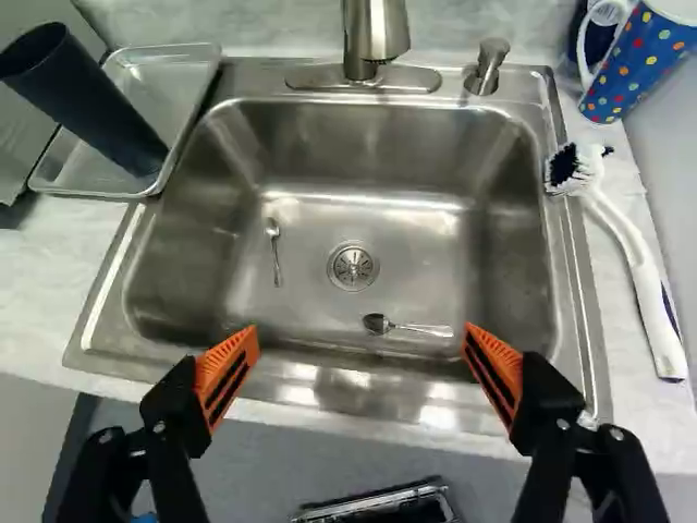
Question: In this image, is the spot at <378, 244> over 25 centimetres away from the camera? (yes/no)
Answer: Yes.

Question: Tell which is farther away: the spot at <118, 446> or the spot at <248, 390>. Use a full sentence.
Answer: In terms of distance to the camera, between the spot at <118, 446> and the spot at <248, 390> the larger belongs to the spot at <248, 390>.

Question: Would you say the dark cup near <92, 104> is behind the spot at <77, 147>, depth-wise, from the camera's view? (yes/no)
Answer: No.

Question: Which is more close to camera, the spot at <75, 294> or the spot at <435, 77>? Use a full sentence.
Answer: Of the spot at <75, 294> and the spot at <435, 77>, the shallower in depth is the spot at <75, 294>.

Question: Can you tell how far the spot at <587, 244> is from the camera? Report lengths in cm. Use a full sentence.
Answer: From the viewpoint of this photo, the spot at <587, 244> is 31.6 centimetres away.

